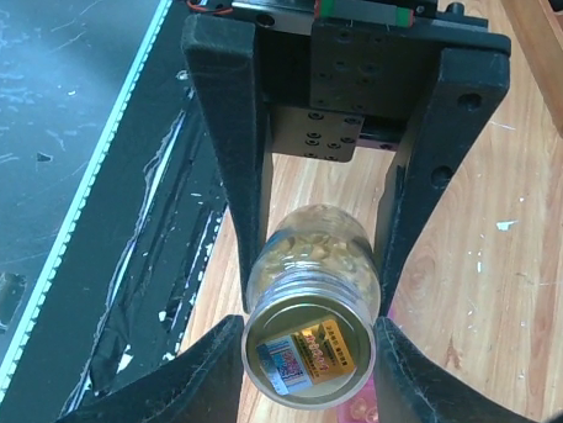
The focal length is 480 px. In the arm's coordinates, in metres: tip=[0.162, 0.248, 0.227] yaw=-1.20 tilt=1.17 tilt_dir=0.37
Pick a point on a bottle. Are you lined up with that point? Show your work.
Bottle: at (313, 290)
Spot straight below the gripper: (309, 331)
Gap right in the picture ≈ 0.002 m
Gap up in the picture ≈ 0.009 m
Picture right, in the arm's axes = (cos(yaw), sin(yaw)) = (cos(-1.20), sin(-1.20)) = (0.362, -0.932)
Picture up, in the arm's axes = (-sin(yaw), cos(yaw)) = (0.932, 0.362)
Move = gap right * picture right + gap up * picture up = 0.002 * (0.362, -0.932) + 0.009 * (0.932, 0.362) = (0.009, 0.001) m
Target = tip + move = (0.162, 0.248) + (0.009, 0.001) = (0.171, 0.249) m
Distance to move = sqrt(0.009^2 + 0.001^2) = 0.009 m
Lined up (within 0.02 m)? 0.009 < 0.02, so yes
